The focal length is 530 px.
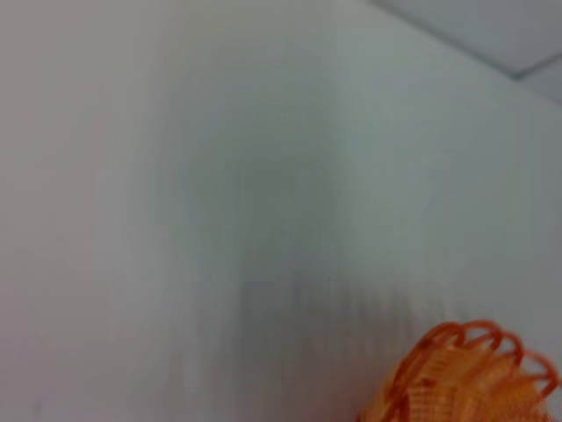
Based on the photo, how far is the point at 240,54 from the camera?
26.8 cm

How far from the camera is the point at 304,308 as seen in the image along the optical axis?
253 millimetres

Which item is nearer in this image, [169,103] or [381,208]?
[169,103]

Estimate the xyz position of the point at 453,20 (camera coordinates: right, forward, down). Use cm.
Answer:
(11.9, 36.0, -12.9)

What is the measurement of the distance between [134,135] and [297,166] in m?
0.09

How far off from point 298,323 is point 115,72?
13.7 cm

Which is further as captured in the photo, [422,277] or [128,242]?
[422,277]

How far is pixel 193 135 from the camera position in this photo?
240 millimetres

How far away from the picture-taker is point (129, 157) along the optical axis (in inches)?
8.62

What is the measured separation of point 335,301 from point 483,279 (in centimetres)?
13.0

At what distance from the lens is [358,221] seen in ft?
0.95

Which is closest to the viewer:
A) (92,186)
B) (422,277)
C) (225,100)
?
(92,186)

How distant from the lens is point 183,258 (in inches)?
8.77

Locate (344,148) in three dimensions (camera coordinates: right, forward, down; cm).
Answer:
(3.9, 29.9, -3.6)

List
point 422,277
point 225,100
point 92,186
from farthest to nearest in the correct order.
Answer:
point 422,277
point 225,100
point 92,186

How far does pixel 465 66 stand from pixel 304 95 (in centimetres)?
17.3

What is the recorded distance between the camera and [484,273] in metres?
0.35

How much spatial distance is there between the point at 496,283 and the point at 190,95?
234 mm

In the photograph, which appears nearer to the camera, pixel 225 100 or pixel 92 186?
pixel 92 186

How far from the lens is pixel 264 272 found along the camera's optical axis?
0.24 meters

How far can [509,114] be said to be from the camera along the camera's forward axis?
1.391 feet

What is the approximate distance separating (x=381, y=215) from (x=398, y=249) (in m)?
0.02

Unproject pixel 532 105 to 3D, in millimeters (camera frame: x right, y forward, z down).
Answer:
(214, 450, -90)
